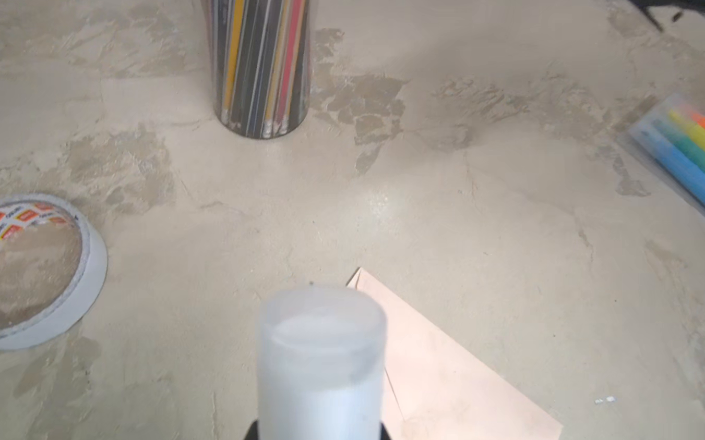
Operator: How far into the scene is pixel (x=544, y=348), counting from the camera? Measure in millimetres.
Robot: About 257 mm.
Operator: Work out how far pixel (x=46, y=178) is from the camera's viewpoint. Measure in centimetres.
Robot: About 24.4 cm.
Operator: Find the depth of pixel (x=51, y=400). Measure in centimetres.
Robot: About 18.2 cm.
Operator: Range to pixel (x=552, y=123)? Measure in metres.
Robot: About 0.370 m.
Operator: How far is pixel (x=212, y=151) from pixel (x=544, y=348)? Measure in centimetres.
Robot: About 28.6 cm.
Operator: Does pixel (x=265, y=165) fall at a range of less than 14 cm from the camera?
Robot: No.
